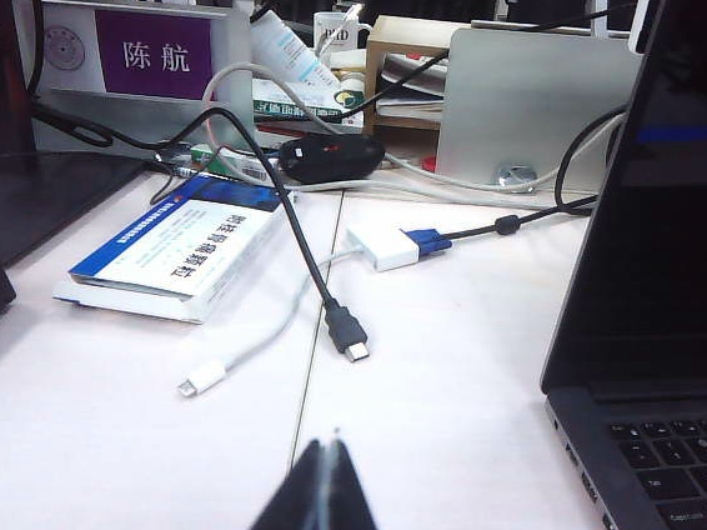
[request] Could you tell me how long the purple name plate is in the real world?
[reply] ~10.9 centimetres.
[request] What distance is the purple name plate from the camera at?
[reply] ~55.1 centimetres.
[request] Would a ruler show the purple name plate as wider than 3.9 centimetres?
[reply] Yes.
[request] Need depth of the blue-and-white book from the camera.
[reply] ~40.0 centimetres.
